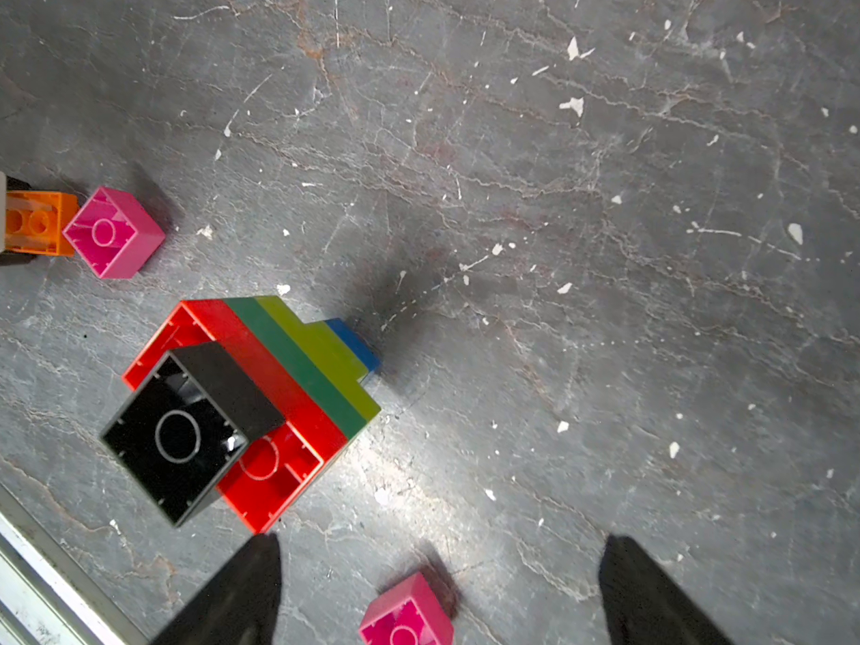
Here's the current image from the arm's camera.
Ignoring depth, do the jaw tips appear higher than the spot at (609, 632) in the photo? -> yes
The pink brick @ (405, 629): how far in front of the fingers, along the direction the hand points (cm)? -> 6.4 cm
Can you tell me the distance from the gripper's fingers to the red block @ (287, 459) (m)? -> 0.063 m
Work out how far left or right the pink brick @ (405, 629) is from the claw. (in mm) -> left by 21 mm
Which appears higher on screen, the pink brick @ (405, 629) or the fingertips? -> the fingertips
